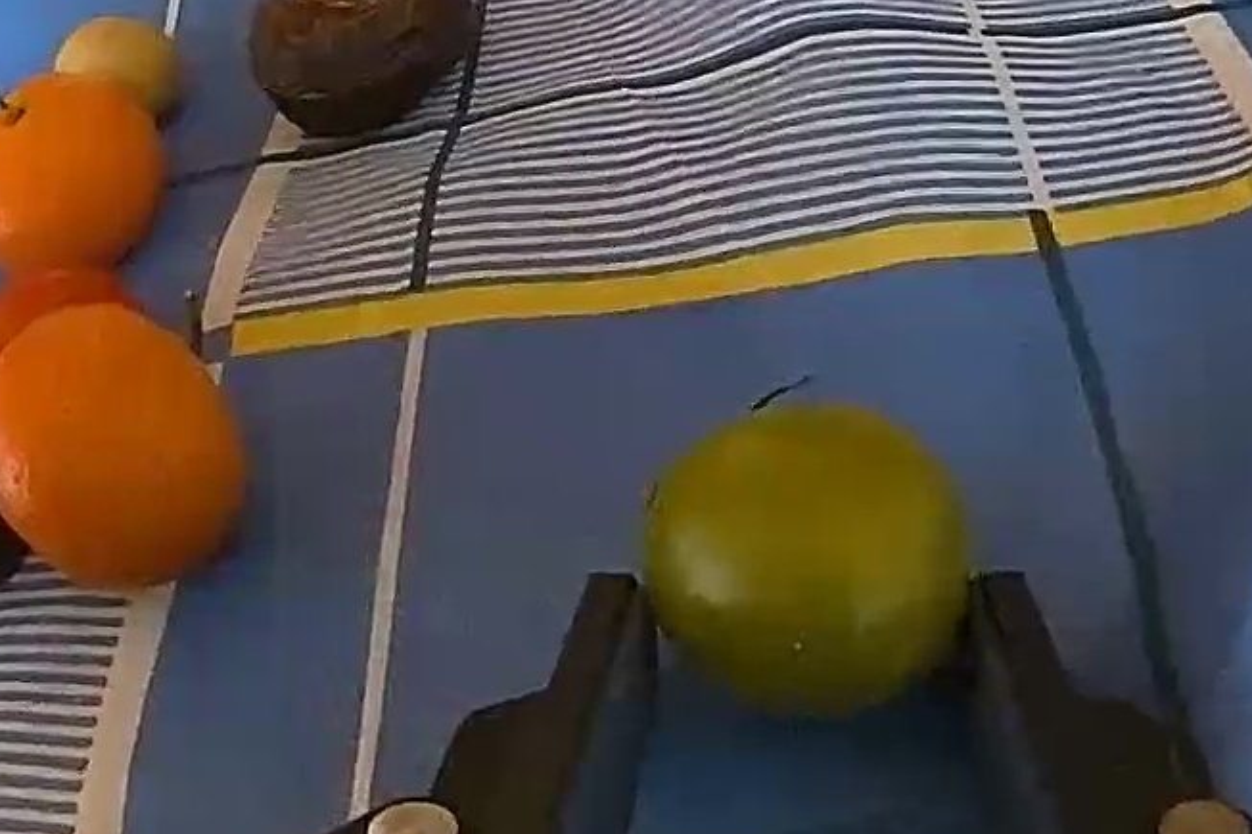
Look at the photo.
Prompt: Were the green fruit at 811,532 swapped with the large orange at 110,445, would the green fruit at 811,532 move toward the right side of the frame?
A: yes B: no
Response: B

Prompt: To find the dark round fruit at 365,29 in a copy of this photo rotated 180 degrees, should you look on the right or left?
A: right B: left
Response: A

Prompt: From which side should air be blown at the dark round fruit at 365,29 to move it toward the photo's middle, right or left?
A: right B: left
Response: B

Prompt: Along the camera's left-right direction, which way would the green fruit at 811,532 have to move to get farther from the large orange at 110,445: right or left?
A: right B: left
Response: A

